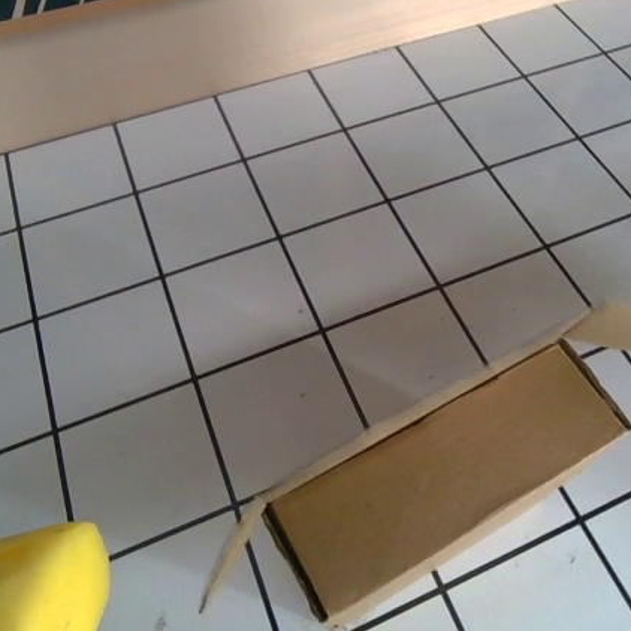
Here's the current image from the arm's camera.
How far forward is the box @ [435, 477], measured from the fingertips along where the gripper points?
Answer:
4.7 in
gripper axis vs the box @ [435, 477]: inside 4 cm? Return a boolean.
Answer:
false
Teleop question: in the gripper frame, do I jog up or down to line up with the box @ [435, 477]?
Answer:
down
